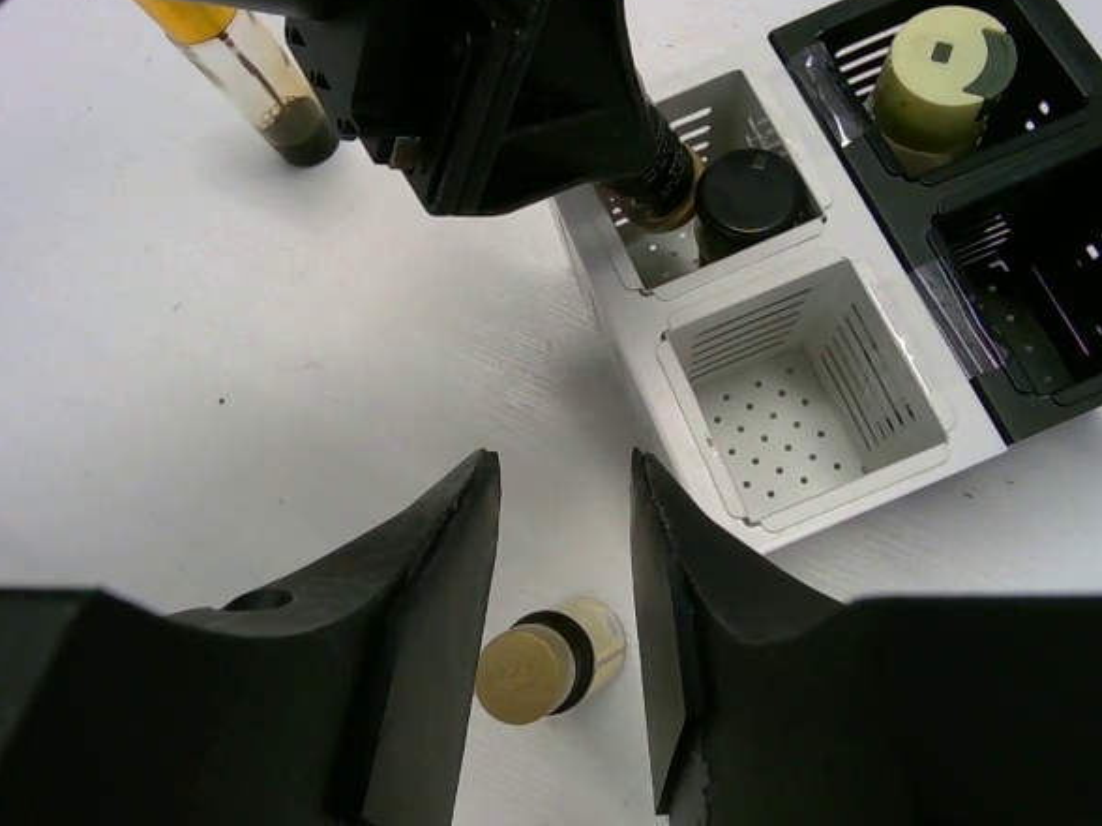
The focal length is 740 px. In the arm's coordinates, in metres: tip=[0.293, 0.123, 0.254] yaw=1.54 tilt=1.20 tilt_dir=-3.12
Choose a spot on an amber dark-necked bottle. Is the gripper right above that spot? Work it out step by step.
Amber dark-necked bottle: at (540, 663)
Spot straight below the gripper: (637, 562)
Error right in the image ≈ -0.020 m
Error up in the image ≈ -0.042 m
Image right, in the arm's axes = (cos(yaw), sin(yaw)) = (cos(1.54), sin(1.54)) = (0.031, 1.000)
Image up, in the arm's axes = (-sin(yaw), cos(yaw)) = (-1.000, 0.031)
Move = error right * image right + error up * image up = -0.020 * (0.031, 1.000) + (-0.042) * (-1.000, 0.031) = (0.041, -0.021) m
New position = tip + move = (0.293, 0.123) + (0.041, -0.021) = (0.334, 0.102) m
Length of the move = sqrt(0.041^2 + (-0.021)^2) = 0.046 m
Lined up (within 0.02 m)? 0.046 >= 0.02, so no
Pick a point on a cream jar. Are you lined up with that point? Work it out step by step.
Cream jar: at (949, 85)
Spot straight below the gripper: (637, 562)
Error right in the image ≈ 0.131 m
Error up in the image ≈ 0.169 m
Image right, in the arm's axes = (cos(yaw), sin(yaw)) = (cos(1.54), sin(1.54)) = (0.031, 1.000)
Image up, in the arm's axes = (-sin(yaw), cos(yaw)) = (-1.000, 0.031)
Move = error right * image right + error up * image up = 0.131 * (0.031, 1.000) + 0.169 * (-1.000, 0.031) = (-0.165, 0.136) m
New position = tip + move = (0.293, 0.123) + (-0.165, 0.136) = (0.128, 0.259) m
Length of the move = sqrt((-0.165)^2 + 0.136^2) = 0.214 m
Lined up (within 0.02 m)? 0.214 >= 0.02, so no
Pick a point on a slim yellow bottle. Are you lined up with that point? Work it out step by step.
Slim yellow bottle: at (240, 68)
Spot straight below the gripper: (637, 562)
Error right in the image ≈ -0.201 m
Error up in the image ≈ 0.245 m
Image right, in the arm's axes = (cos(yaw), sin(yaw)) = (cos(1.54), sin(1.54)) = (0.031, 1.000)
Image up, in the arm's axes = (-sin(yaw), cos(yaw)) = (-1.000, 0.031)
Move = error right * image right + error up * image up = -0.201 * (0.031, 1.000) + 0.245 * (-1.000, 0.031) = (-0.251, -0.193) m
New position = tip + move = (0.293, 0.123) + (-0.251, -0.193) = (0.042, -0.070) m
Length of the move = sqrt((-0.251)^2 + (-0.193)^2) = 0.317 m
Lined up (within 0.02 m)? 0.317 >= 0.02, so no
